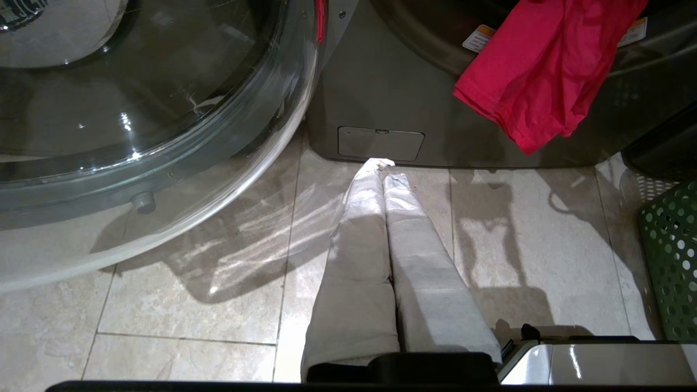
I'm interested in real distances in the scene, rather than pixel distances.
Operator: Estimate the distance that separates the spot at pixel x=296, y=310 and the spot at pixel x=483, y=156. Use a full sentence.
Robot: The direct distance between the spot at pixel x=296, y=310 and the spot at pixel x=483, y=156 works out to 18.9 in.
Operator: Say which is more distant from the camera: the spot at pixel x=483, y=156 or the spot at pixel x=403, y=49. Use a full sentence.
Robot: For the spot at pixel x=483, y=156 versus the spot at pixel x=403, y=49, the deeper object is the spot at pixel x=483, y=156.
Operator: Which is further into the scene, the spot at pixel x=476, y=63 or the spot at pixel x=584, y=298? Use a full sentence.
Robot: Ranking the spot at pixel x=476, y=63 and the spot at pixel x=584, y=298 by depth, the farther comes out as the spot at pixel x=584, y=298.
Operator: Estimate, in the real 3D scene, the distance from the spot at pixel x=584, y=298 to the spot at pixel x=403, y=49. Use a full sentence.
Robot: Going straight from the spot at pixel x=584, y=298 to the spot at pixel x=403, y=49 covers 23.0 in.
Operator: Find the real distance, not the image one, between the spot at pixel x=274, y=322 and the spot at pixel x=476, y=63. Use a full sentence.
Robot: The spot at pixel x=274, y=322 and the spot at pixel x=476, y=63 are 21.3 in apart.
Operator: Does the spot at pixel x=296, y=310 fall at a range of less than 40 in from the camera?
Robot: Yes.
